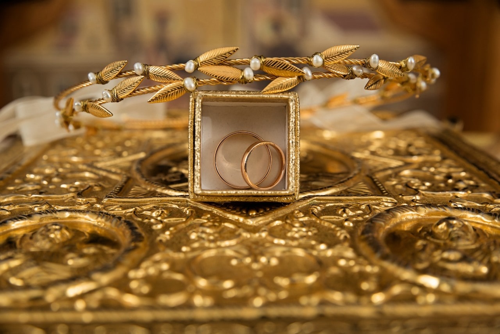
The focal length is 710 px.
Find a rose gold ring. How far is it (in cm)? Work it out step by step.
Position in the image: (231, 135)
Opposite edges: (235, 131), (247, 188)
Size in the image = sqrt((247 - 235)^2 + (188 - 131)^2) = 58 px
Actual size ≈ 2.3 cm
Distance from the camera = focal length * actual size / size in the image = 710 * 2.3 / 58 = 28.2 cm
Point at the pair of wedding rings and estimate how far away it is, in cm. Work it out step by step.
Position in the image: (246, 161)
Opposite edges: (215, 150), (284, 171)
Size in the image = sqrt((284 - 215)^2 + (171 - 150)^2) = 72 px
Actual size ≈ 2.7 cm
Distance from the camera = focal length * actual size / size in the image = 710 * 2.7 / 72 = 26.6 cm
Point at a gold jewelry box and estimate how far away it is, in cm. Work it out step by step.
Position in the image: (232, 152)
Opposite edges: (189, 126), (298, 167)
Size in the image = sqrt((298 - 189)^2 + (167 - 126)^2) = 116 px
Actual size ≈ 4.6 cm
Distance from the camera = focal length * actual size / size in the image = 710 * 4.6 / 116 = 28.2 cm
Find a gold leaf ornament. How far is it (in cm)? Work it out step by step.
Position in the image: (222, 72)
Opposite edges: (198, 69), (242, 74)
Size in the image = sqrt((242 - 198)^2 + (74 - 69)^2) = 44 px
Actual size ≈ 1.7 cm
Distance from the camera = focal length * actual size / size in the image = 710 * 1.7 / 44 = 27.4 cm
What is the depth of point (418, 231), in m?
0.26
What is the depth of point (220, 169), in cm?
28.0
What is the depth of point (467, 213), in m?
0.27
